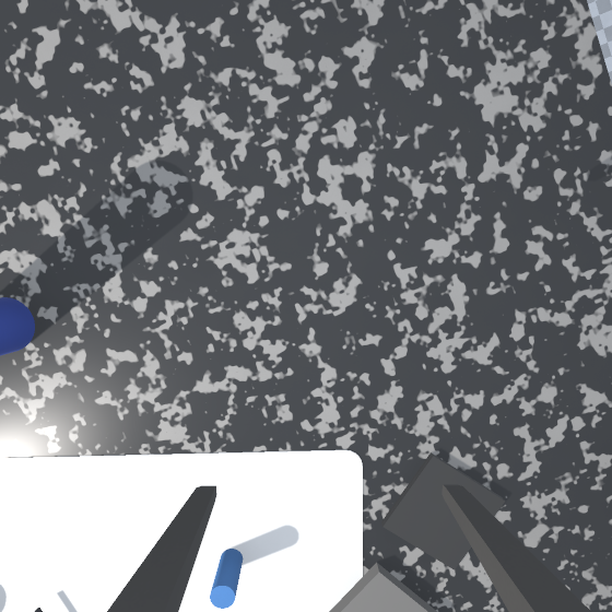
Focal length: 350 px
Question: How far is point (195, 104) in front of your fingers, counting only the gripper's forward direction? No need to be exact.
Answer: ~13 cm

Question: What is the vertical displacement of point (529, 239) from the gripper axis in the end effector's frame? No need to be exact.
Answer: up: 9 cm

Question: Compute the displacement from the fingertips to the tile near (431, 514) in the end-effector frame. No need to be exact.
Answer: right: 8 cm, down: 10 cm and forward: 12 cm

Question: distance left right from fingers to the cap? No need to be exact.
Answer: left: 6 cm

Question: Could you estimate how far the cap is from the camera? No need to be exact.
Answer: ~23 cm

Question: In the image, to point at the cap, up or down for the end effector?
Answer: down

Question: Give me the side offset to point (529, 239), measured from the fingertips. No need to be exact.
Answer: right: 14 cm

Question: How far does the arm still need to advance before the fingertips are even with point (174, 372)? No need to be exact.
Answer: ~13 cm

